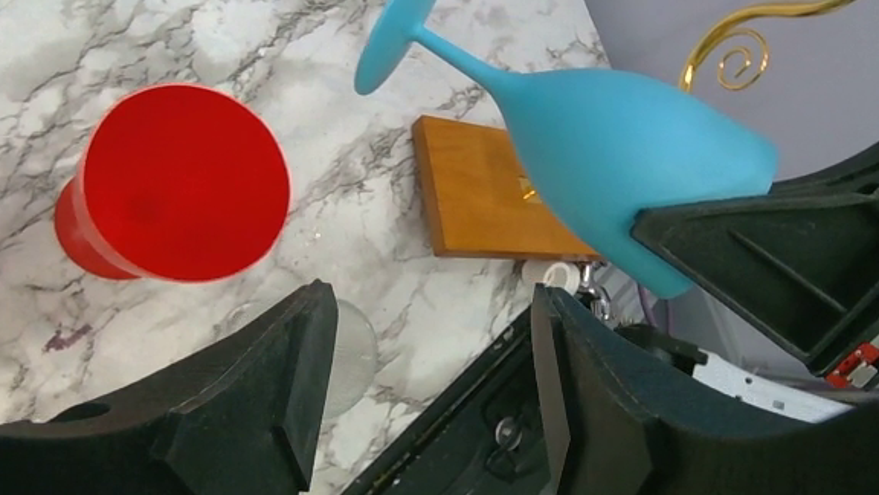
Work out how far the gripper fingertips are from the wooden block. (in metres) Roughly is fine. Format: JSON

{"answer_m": 0.36}

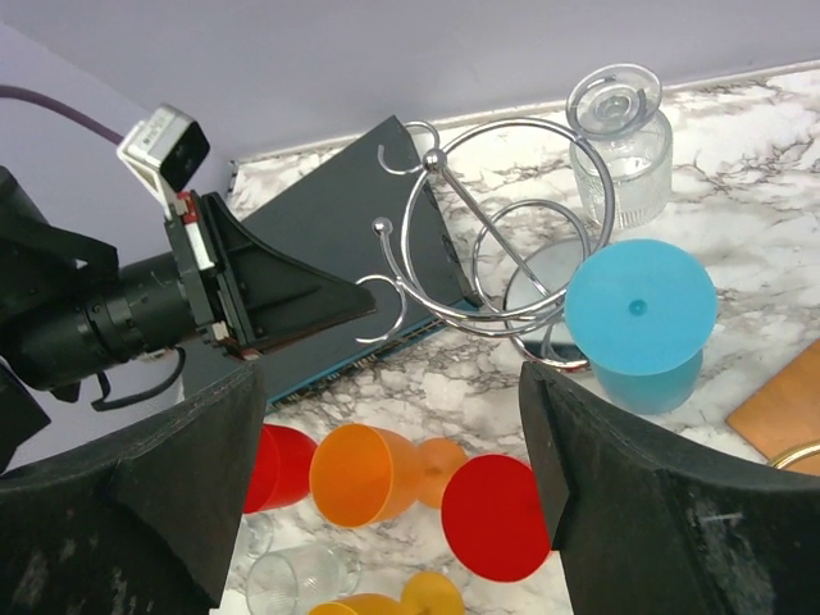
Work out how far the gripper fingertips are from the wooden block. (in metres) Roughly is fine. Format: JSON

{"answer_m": 0.40}

